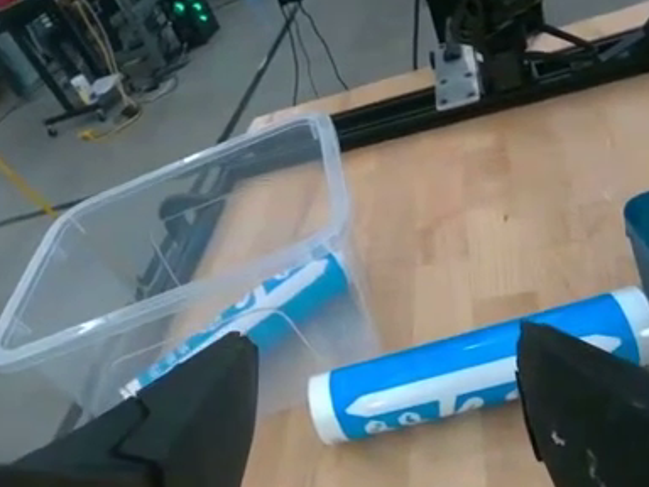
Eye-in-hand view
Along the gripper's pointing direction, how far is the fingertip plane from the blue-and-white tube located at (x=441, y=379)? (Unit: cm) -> Close to 19.6 cm.
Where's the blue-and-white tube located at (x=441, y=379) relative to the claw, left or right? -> Looks like right.
